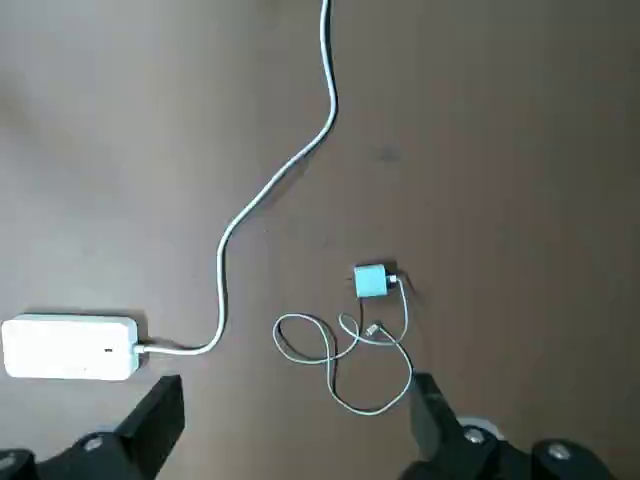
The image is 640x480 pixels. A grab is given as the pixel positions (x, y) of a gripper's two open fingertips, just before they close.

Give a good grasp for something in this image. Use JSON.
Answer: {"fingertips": [[375, 256], [379, 297]]}

